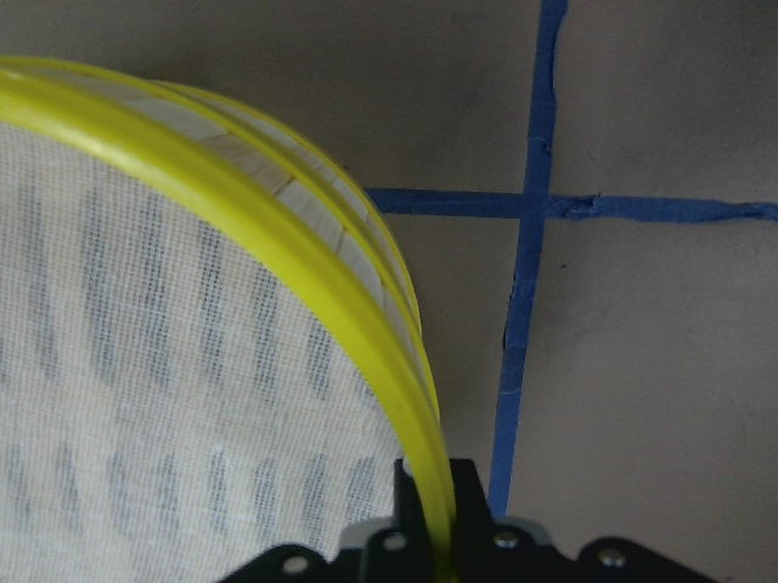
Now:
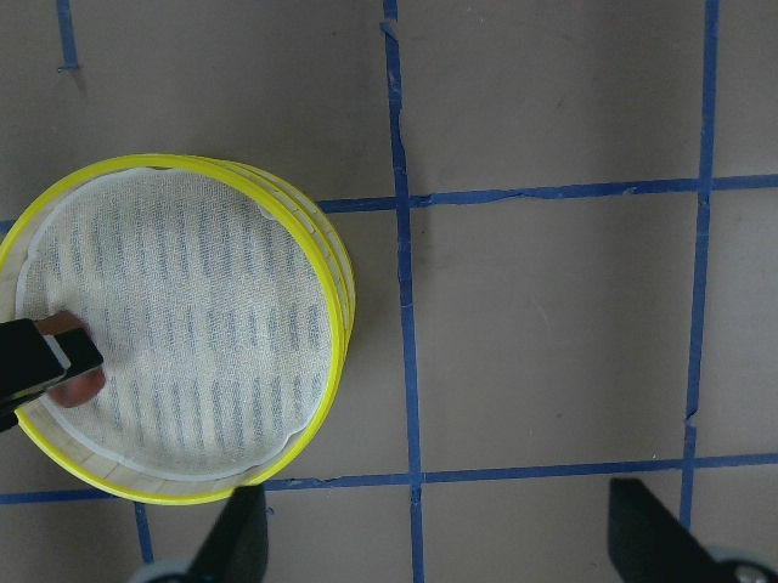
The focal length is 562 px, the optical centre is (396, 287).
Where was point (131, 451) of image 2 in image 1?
out of view
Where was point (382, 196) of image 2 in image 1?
[497, 190]
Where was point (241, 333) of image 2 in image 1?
[194, 511]
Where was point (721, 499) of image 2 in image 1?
out of view
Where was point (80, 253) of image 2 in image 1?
out of view
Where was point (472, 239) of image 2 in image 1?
[653, 288]
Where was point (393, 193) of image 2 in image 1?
[519, 188]
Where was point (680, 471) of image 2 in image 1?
out of view
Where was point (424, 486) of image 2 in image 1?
out of view
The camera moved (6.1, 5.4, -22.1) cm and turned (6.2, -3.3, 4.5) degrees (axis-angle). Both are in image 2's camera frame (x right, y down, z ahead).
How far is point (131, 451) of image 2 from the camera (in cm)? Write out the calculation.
Same point in image 1: out of view, so can't triangulate
Depth by eye ≈ 38.6 cm
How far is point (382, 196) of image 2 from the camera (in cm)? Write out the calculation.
Same point in image 1: (497, 190)
Lens distortion: small
With the camera's turn undone = (497, 190) rotated by (-6.2, 3.3, -4.5) degrees = (524, 242)
Shift in x = 524 - 382 = 142 px
Pixels from centre = 524 - 396 = 128 px
Depth = (focal length × move right - pixels from centre × move ahead) / shift = (562 × 6.1 - 128 × (-22.1)) / 142 = (3428.2 - (-2828.8)) / 142 = 6257 / 142 = 44.1 cm
